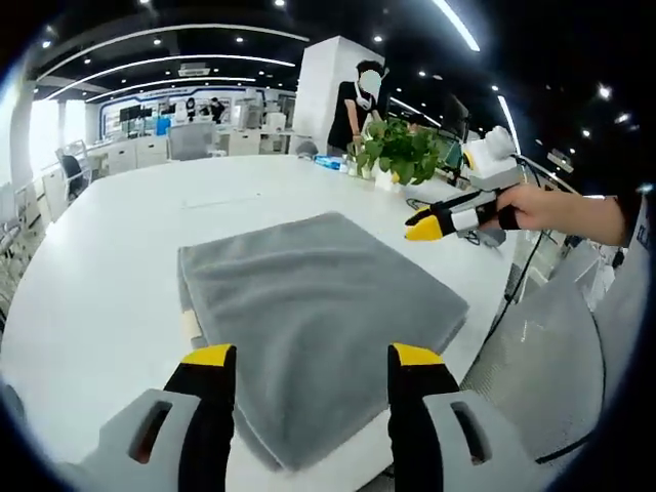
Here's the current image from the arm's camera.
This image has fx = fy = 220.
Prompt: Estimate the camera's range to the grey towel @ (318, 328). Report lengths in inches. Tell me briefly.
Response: The depth is 9.5 in.

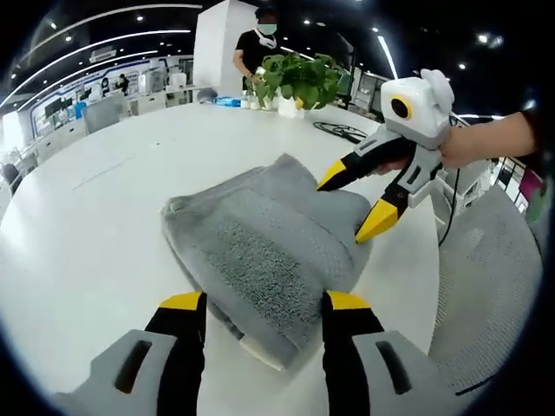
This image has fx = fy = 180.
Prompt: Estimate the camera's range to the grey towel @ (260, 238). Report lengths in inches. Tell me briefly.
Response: The depth is 6.0 in.

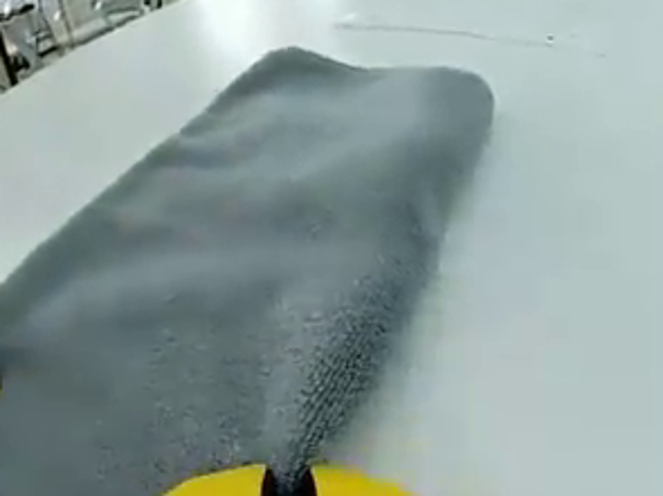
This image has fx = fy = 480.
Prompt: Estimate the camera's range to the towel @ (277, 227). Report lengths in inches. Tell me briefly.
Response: The depth is 8.2 in.

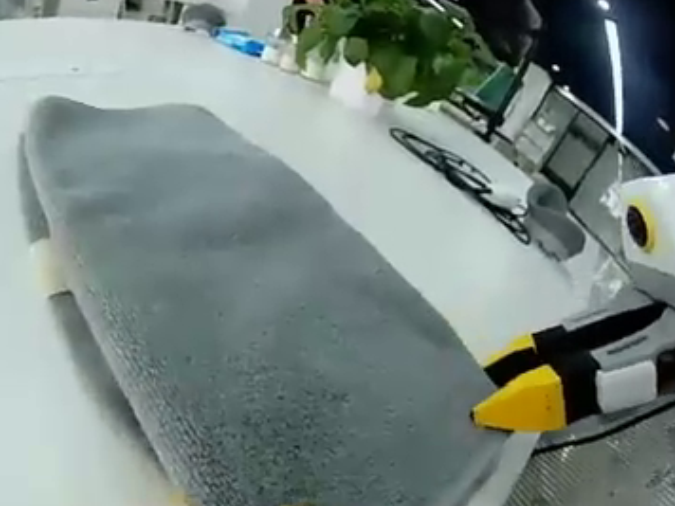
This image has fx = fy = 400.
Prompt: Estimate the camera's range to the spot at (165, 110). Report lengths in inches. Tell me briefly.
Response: The depth is 12.0 in.

